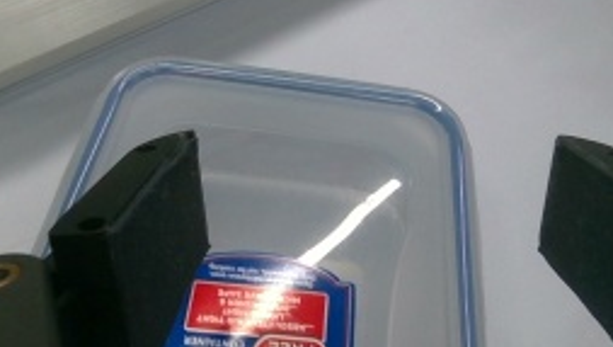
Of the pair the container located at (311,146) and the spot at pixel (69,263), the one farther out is the container located at (311,146).
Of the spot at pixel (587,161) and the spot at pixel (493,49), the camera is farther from the spot at pixel (493,49).
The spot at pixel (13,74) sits 25 centimeters from the camera.
